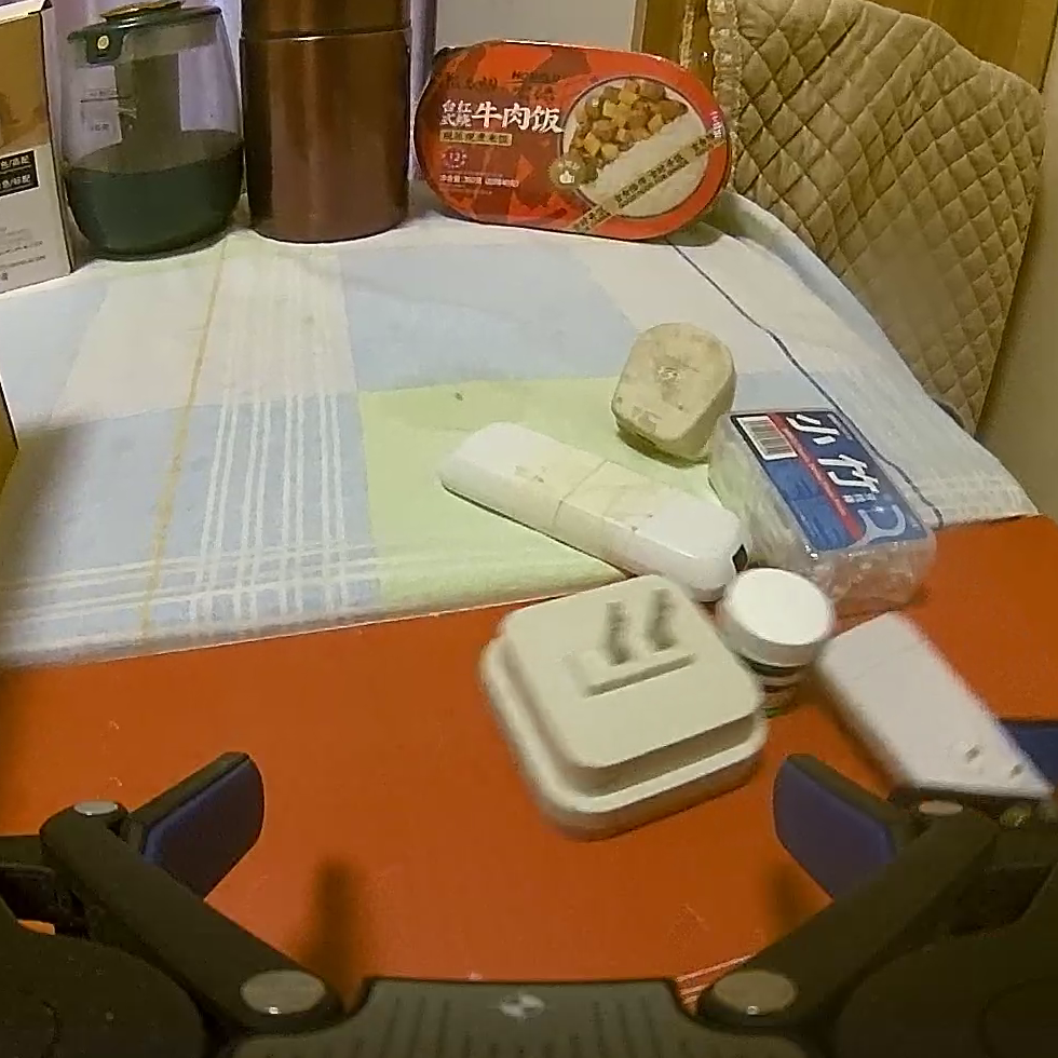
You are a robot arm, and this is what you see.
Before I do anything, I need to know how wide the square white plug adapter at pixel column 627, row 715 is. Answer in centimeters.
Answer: 6.2cm.
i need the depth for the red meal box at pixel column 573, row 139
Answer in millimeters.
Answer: 471mm.
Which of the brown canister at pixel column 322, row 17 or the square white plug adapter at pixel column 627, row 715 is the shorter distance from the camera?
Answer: The square white plug adapter.
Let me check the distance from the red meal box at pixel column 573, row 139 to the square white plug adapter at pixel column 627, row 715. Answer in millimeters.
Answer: 418mm.
